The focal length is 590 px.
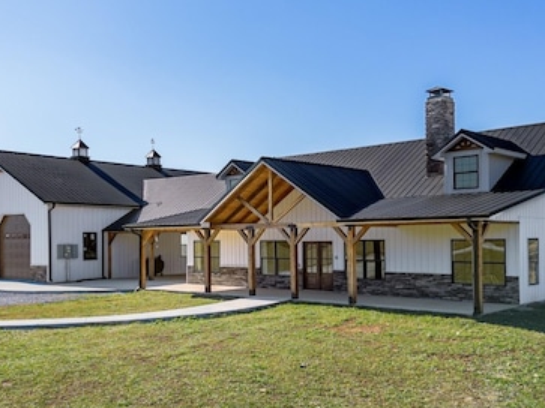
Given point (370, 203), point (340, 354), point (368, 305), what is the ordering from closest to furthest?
point (340, 354) → point (368, 305) → point (370, 203)

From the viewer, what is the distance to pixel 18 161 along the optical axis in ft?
87.2

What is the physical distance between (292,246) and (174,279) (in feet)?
30.7

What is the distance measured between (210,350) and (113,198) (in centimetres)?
1756

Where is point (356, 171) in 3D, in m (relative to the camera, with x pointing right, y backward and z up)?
(2.81, -20.10, 1.07)

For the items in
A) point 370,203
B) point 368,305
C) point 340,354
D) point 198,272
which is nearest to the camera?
point 340,354

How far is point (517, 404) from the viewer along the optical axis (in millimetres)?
7870

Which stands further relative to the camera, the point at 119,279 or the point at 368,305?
the point at 119,279

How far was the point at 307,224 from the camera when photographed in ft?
54.0

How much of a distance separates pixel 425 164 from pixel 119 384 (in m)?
13.5

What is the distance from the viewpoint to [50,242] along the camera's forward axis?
23580mm

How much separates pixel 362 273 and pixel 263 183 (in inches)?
161

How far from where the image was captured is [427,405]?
306 inches

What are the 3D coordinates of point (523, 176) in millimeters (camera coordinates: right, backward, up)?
(7122, -17266, 772)

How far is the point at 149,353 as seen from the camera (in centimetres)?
1033

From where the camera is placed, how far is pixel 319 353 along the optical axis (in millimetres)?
10396

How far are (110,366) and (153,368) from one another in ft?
2.37

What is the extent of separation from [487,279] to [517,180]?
3.23 metres

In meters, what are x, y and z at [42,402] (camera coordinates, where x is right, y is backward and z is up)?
(-3.05, -7.65, -2.64)

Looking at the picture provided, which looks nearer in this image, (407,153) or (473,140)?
(473,140)

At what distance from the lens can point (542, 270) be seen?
16.4m

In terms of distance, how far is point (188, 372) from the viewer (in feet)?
29.8

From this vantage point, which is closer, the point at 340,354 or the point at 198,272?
the point at 340,354
